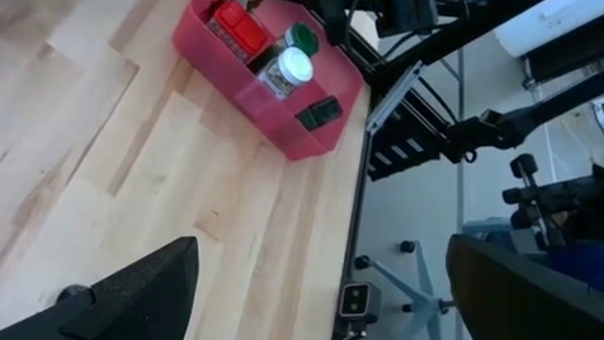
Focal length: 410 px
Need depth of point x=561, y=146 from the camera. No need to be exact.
177 inches
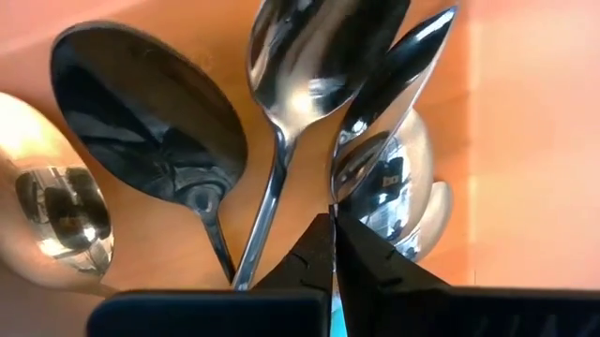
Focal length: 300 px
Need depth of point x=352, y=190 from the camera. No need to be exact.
4 inches
